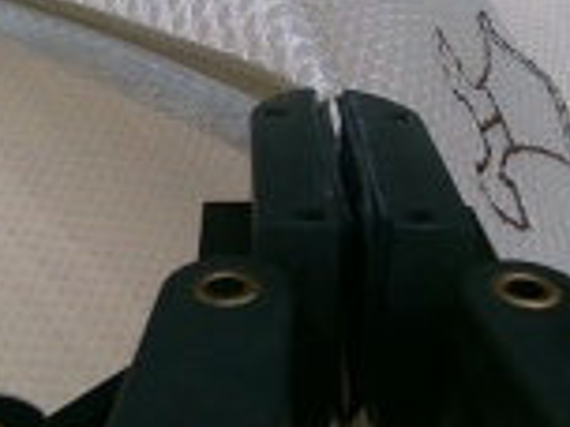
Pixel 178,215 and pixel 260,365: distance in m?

Around 0.18 m

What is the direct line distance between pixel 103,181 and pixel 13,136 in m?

Around 0.03 m

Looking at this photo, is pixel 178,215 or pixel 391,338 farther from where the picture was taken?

Pixel 178,215

